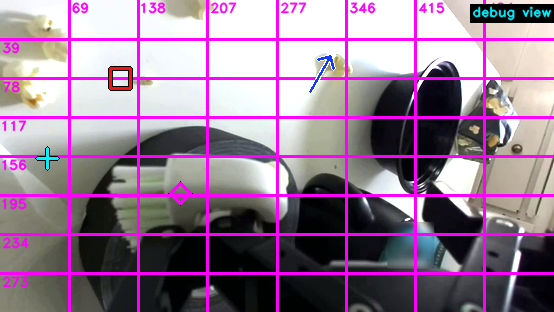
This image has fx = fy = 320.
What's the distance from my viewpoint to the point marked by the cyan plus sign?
17.8 cm.

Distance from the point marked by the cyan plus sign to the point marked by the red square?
6.2 cm.

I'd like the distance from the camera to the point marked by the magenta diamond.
11.9 cm.

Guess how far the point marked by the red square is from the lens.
19.3 cm.

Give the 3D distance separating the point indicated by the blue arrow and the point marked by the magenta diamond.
24.6 cm.

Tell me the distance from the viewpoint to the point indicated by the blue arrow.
31.8 cm.

